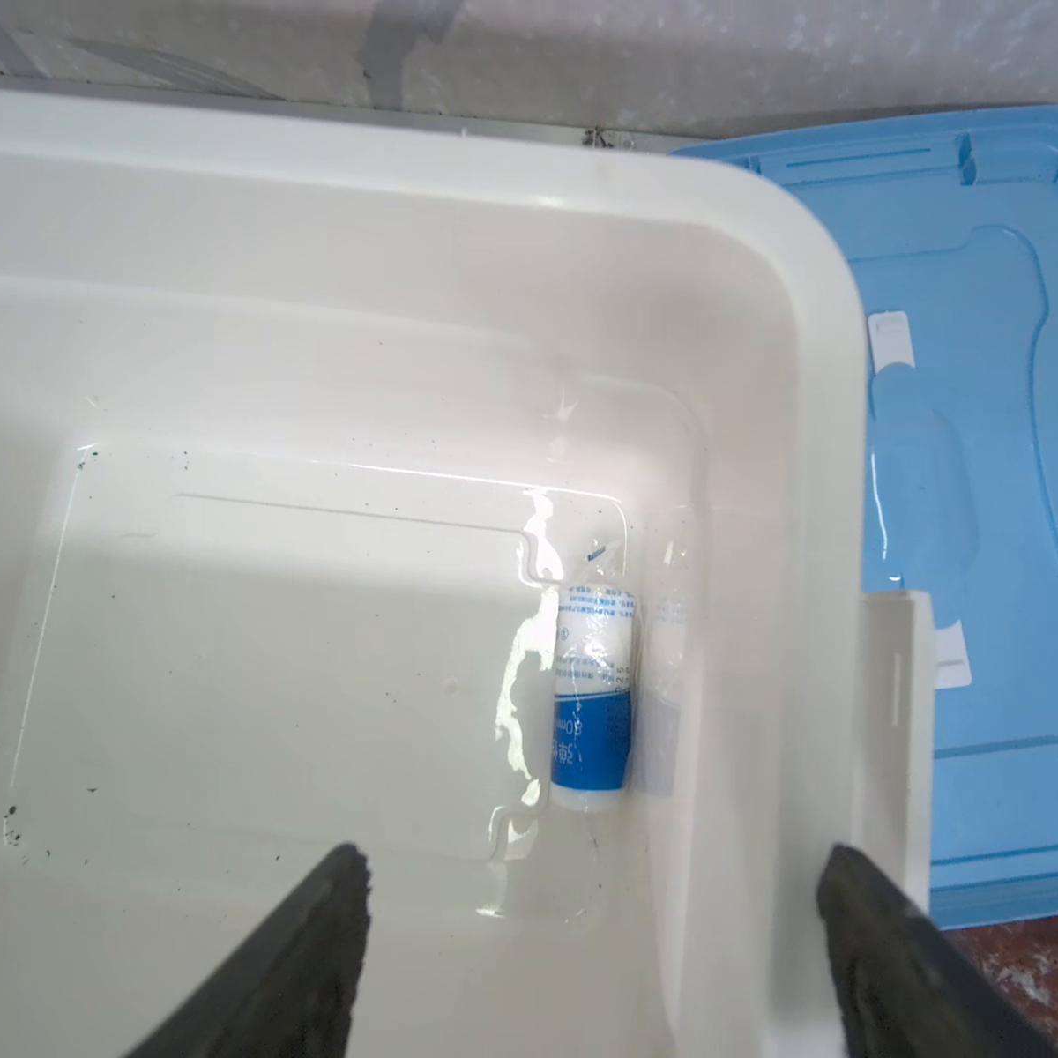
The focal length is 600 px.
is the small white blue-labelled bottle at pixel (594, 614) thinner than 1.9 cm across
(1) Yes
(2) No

(2)

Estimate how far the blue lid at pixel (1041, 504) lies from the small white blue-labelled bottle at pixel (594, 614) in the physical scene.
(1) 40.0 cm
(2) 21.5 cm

(2)

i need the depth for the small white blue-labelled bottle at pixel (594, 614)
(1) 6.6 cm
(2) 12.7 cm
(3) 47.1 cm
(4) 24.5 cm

(4)

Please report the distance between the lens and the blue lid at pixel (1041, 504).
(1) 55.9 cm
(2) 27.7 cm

(2)

